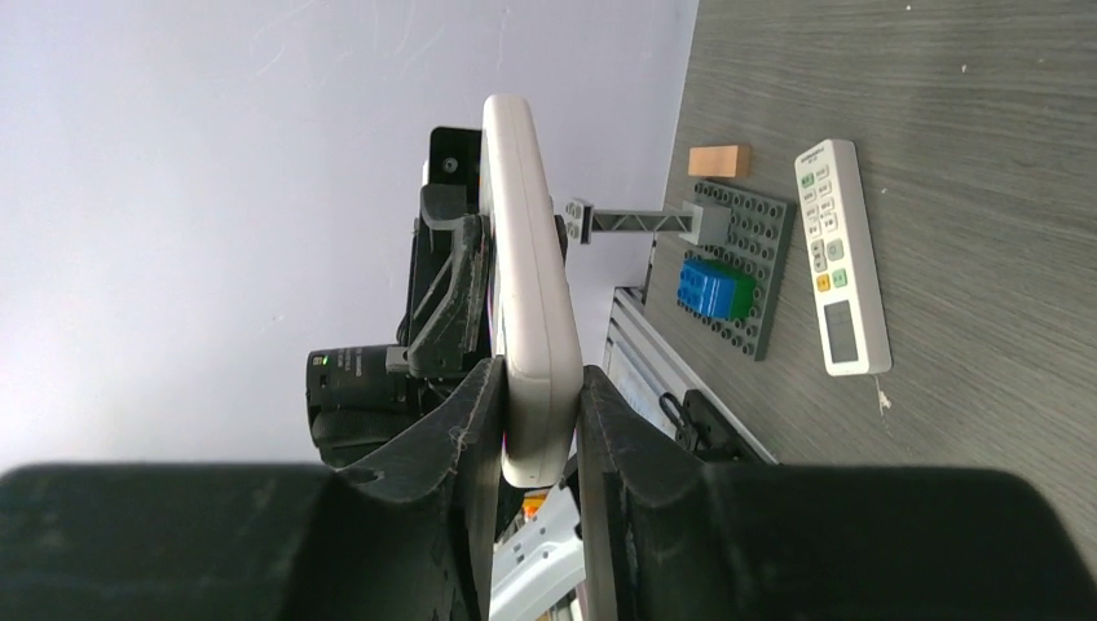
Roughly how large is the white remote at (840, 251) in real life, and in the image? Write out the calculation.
Real size ≈ 14.7 cm
Edge pixels: (823, 142), (860, 373)
Size in the image = √((860 − 823)² + (373 − 142)²) = 234 px
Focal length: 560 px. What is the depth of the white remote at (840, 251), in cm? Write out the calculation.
Depth = focal length × real size / size in the image = 560 × 14.7 / 234 = 35.2 cm
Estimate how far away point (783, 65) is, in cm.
41.3
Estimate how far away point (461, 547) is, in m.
0.082
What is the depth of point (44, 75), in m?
0.473
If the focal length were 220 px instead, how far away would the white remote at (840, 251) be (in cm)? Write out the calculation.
Depth = focal length × real size / size in the image = 220 × 14.7 / 234 = 13.8 cm
